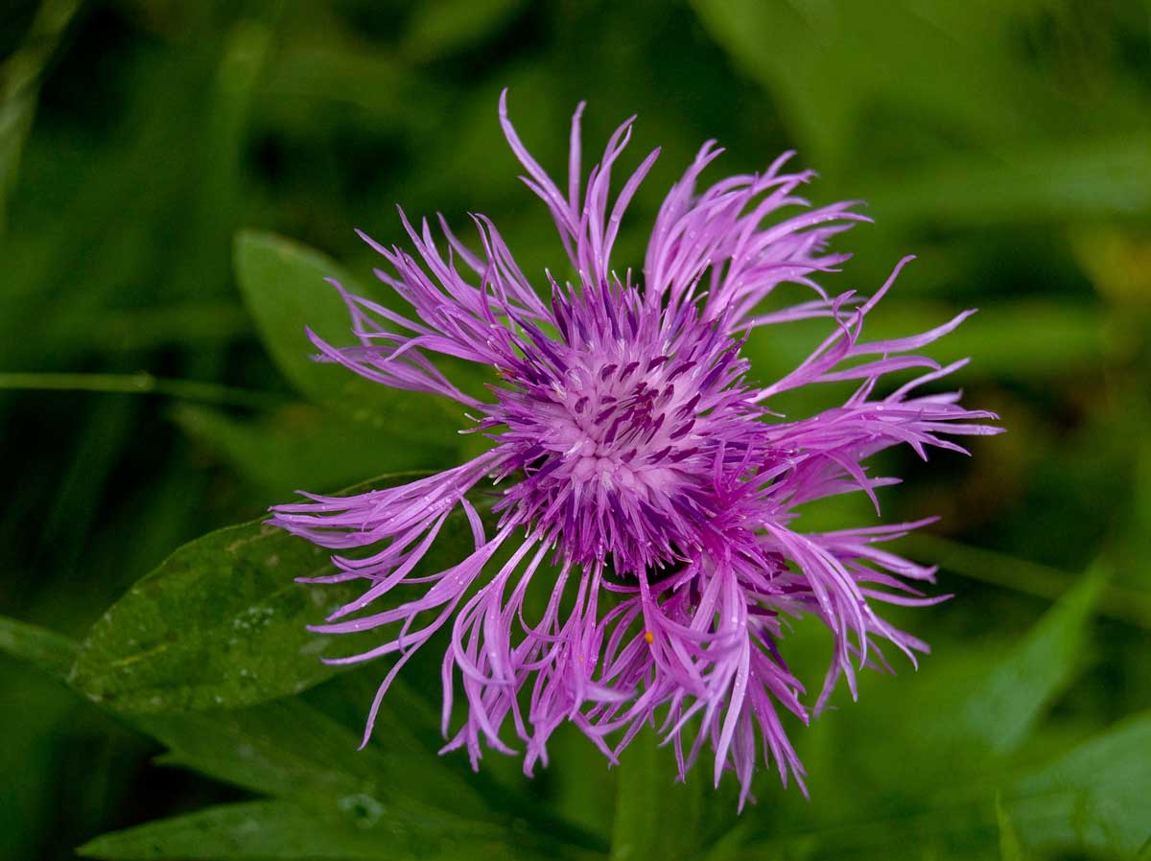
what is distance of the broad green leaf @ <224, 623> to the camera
About 12.4 centimeters.
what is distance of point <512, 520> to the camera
About 12.5 centimeters.
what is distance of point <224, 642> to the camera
About 12.3 centimeters.
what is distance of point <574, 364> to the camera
About 12.8 centimeters.
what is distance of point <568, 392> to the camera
About 12.7 centimeters.
